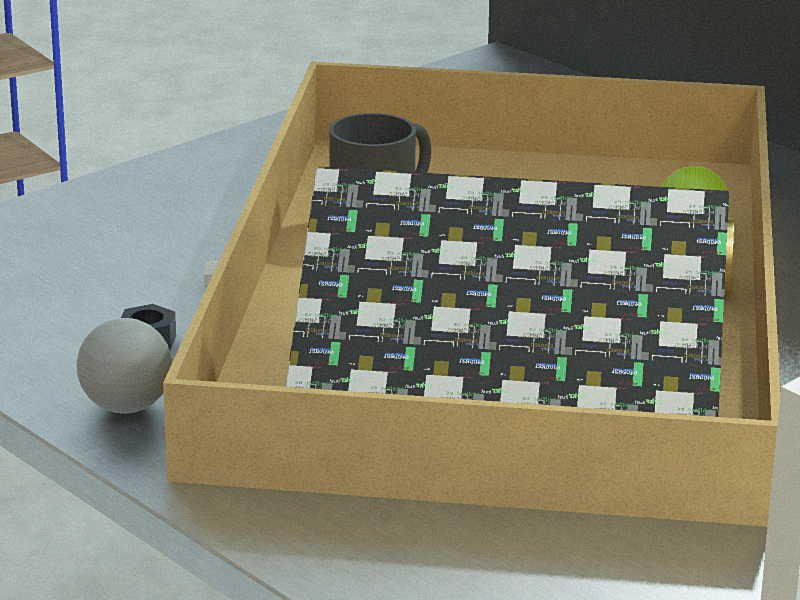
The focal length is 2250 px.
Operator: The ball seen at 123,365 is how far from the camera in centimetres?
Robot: Approximately 154 centimeters
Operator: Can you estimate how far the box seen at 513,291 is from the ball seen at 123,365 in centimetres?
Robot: Approximately 27 centimeters
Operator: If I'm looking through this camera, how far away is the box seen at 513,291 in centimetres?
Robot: Approximately 153 centimeters
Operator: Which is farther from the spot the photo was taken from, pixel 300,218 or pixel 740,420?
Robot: Pixel 300,218
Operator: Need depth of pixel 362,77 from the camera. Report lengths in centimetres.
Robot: Approximately 199 centimeters
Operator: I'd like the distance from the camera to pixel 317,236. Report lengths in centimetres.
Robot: Approximately 156 centimeters
